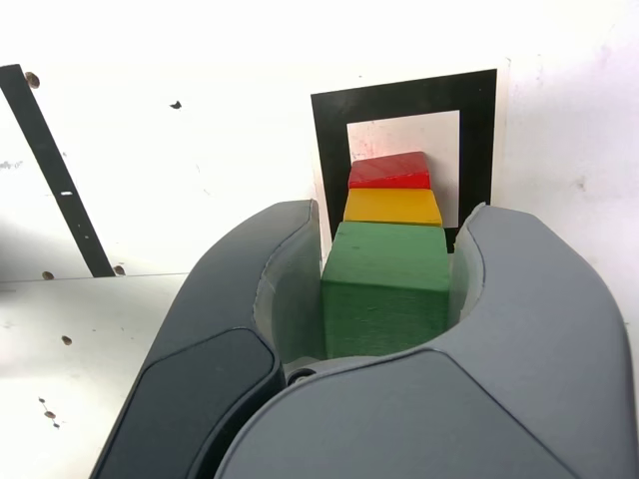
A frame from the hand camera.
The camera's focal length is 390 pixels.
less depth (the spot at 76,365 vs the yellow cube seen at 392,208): yellow cube seen at 392,208
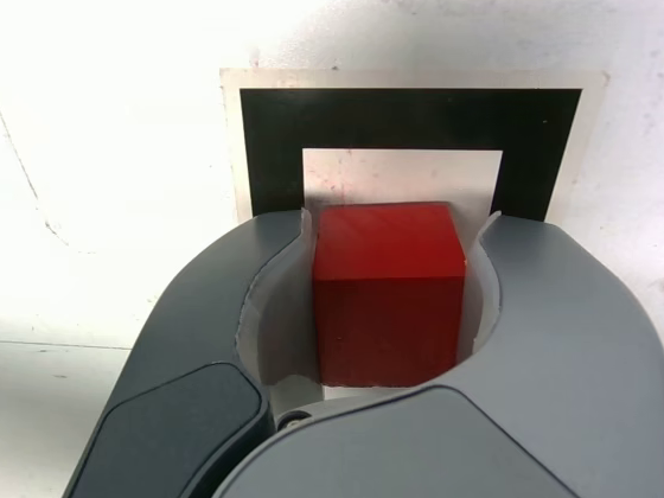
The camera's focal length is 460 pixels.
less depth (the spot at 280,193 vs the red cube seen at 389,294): red cube seen at 389,294
